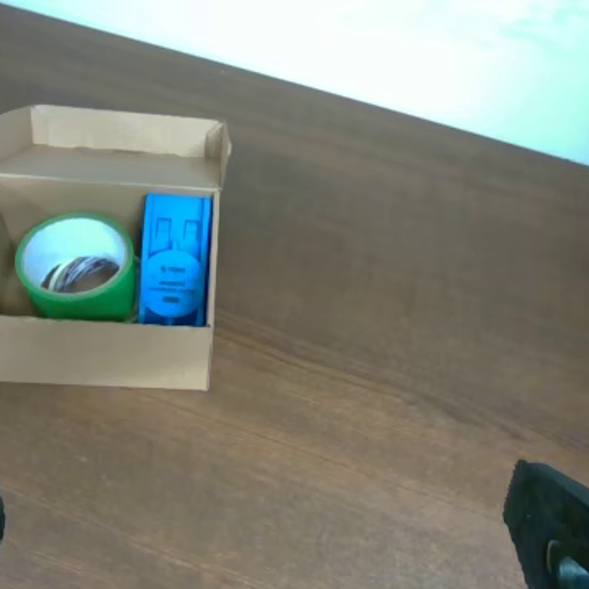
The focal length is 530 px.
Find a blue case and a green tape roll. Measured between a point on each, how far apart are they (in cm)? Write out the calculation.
Blue case: at (177, 215), depth ~ 43.6 cm
Green tape roll: at (79, 236), depth ~ 43.9 cm
Gap across the image ~ 8.4 cm
Depth gap = 43.9 - 43.6 = 0.3 cm
Distance = sqrt(gap across the image**2 + depth gap**2) = sqrt(8.4**2 + 0.3**2) = 8.4 cm
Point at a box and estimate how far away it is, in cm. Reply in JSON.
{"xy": [69, 161], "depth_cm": 45.1}
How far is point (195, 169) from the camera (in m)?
0.496
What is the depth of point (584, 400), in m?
0.481
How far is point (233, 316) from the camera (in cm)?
49.1
